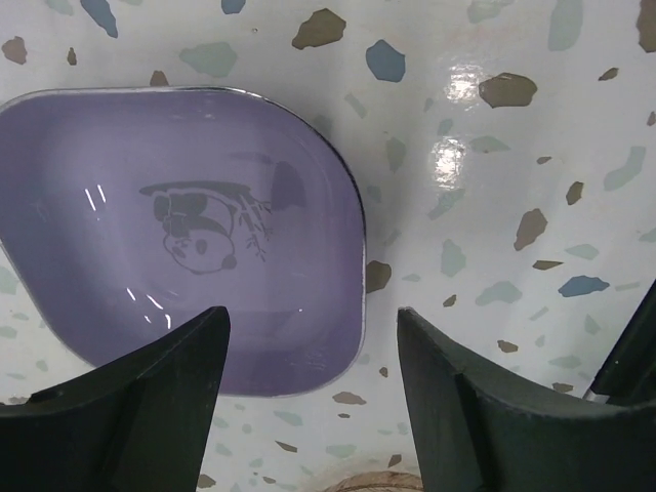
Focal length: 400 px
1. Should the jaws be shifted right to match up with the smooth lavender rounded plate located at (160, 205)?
No
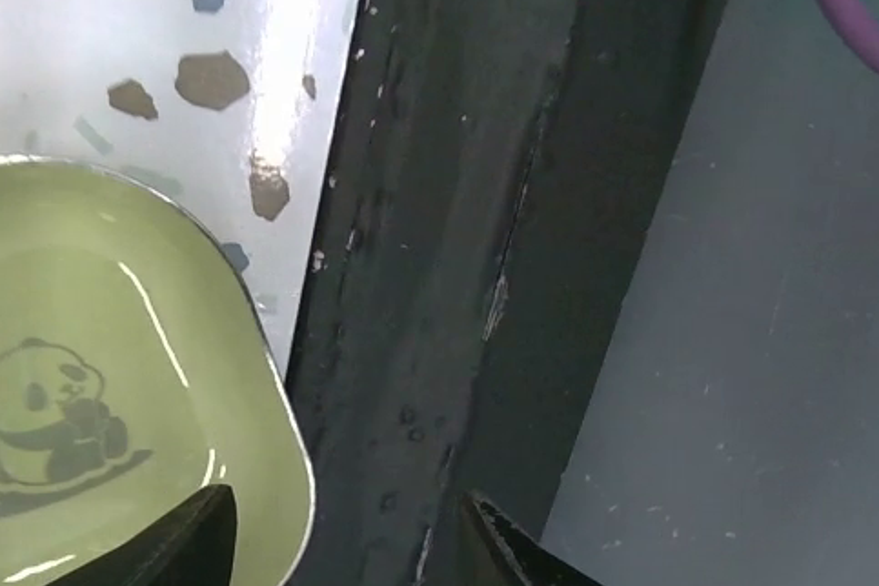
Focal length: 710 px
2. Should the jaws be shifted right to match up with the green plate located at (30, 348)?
No
